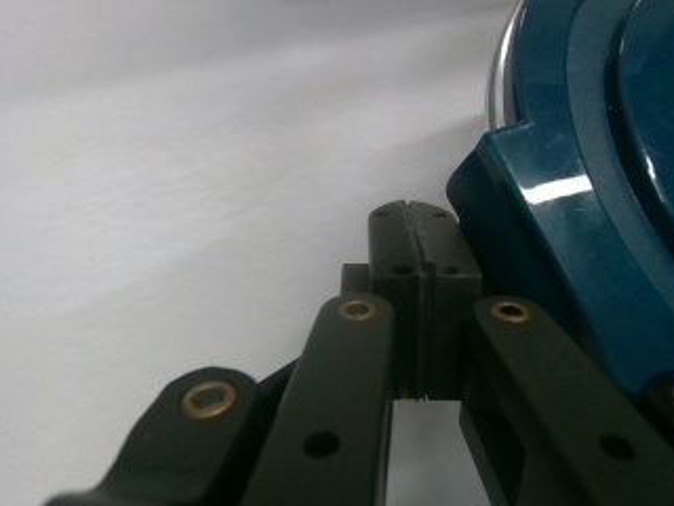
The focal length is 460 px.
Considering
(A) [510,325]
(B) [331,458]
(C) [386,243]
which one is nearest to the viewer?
(B) [331,458]

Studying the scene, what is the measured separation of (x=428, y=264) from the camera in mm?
89

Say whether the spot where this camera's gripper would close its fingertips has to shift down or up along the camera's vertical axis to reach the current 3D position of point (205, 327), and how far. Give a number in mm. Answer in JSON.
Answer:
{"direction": "down", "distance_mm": 24}

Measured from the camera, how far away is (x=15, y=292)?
0.12m

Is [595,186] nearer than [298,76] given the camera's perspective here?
Yes

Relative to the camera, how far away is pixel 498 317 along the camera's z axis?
0.07m

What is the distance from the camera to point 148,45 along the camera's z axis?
15.8 centimetres

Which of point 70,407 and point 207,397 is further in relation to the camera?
point 70,407

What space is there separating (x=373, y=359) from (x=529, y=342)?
0.080 feet

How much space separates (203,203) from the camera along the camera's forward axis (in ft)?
0.45

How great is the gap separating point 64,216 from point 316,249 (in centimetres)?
7.0

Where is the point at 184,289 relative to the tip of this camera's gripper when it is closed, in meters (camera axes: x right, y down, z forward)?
(-0.055, 0.015, 0.020)

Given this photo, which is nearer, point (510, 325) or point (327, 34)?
point (510, 325)

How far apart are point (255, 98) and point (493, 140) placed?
0.09 meters

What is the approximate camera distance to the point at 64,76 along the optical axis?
5.96 inches

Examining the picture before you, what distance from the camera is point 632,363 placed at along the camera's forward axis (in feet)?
0.24

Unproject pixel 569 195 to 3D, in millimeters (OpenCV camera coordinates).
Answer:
(45, -11, 85)

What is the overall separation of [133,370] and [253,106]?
8.7cm

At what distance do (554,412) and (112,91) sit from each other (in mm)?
154

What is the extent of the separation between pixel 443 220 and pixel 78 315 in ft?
0.31

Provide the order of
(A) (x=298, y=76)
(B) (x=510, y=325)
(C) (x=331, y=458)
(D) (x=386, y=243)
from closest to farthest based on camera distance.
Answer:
(C) (x=331, y=458)
(B) (x=510, y=325)
(D) (x=386, y=243)
(A) (x=298, y=76)

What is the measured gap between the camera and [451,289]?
0.276 ft

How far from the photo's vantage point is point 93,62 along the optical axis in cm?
15.4

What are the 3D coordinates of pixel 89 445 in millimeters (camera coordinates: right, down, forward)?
(-57, 45, 111)

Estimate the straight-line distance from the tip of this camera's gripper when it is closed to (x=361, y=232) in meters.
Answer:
0.03

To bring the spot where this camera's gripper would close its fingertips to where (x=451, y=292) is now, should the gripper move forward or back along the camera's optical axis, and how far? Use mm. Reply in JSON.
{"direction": "back", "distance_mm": 23}

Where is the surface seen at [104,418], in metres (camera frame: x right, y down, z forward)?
(-0.055, 0.039, 0.114)
